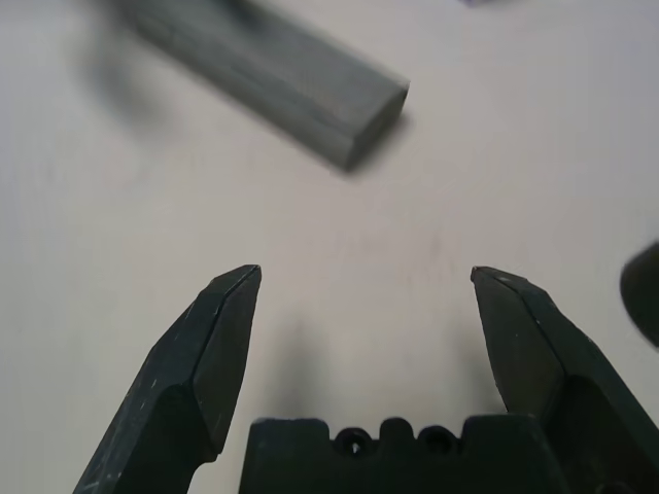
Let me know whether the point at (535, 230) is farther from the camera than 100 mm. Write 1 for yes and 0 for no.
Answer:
1
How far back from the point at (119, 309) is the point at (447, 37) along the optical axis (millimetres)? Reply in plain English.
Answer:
113 mm farther.
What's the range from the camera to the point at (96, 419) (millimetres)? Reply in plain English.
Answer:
The depth is 141 mm.
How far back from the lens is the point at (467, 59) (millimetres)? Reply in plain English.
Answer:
The point at (467, 59) sits about 265 mm away.
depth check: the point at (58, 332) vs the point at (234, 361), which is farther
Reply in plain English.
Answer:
Probably the point at (58, 332).
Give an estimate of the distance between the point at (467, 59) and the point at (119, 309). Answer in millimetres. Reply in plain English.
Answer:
~252 mm
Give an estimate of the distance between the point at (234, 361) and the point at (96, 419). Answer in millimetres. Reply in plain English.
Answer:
Approximately 79 mm.
